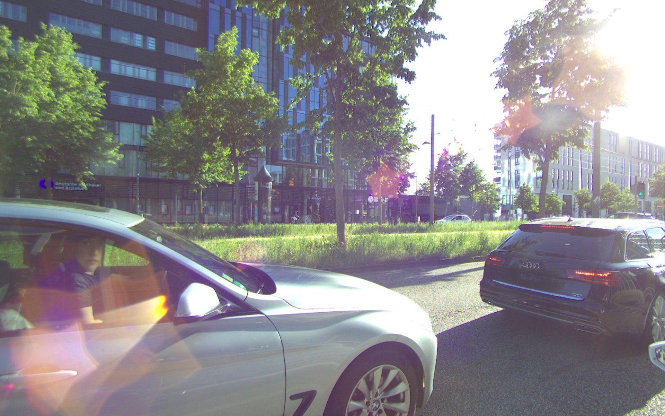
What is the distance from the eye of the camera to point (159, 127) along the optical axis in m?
26.1

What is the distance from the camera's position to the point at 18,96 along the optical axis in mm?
13754

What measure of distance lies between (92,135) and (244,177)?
21.6 metres

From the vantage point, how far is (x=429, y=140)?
88.2ft

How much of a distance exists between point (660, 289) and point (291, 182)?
48.5m

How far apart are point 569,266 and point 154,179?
4260cm

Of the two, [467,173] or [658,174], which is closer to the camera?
[467,173]

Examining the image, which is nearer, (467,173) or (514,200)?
(467,173)

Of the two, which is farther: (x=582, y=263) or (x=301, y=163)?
(x=301, y=163)

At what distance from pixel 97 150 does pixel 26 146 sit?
5777 millimetres

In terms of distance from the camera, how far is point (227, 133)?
1774 centimetres

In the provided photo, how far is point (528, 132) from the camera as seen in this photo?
1308 centimetres

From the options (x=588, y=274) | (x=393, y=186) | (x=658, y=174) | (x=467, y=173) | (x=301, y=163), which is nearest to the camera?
(x=588, y=274)

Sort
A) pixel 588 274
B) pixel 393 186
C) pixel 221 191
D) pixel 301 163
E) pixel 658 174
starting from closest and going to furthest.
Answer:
1. pixel 588 274
2. pixel 393 186
3. pixel 221 191
4. pixel 301 163
5. pixel 658 174

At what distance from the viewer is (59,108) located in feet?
77.4

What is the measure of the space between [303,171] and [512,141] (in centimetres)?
3649

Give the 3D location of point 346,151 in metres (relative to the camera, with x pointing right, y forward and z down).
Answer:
(0.75, 21.51, -3.57)

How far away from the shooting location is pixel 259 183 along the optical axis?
95.8ft

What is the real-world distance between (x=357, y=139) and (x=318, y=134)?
45.0 feet

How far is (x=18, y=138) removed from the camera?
20768 mm

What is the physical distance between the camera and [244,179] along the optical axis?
145ft

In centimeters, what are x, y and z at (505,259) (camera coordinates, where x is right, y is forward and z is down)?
(243, 486, 67)

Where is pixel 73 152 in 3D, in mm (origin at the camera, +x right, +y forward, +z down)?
(-18000, 23433, -3861)
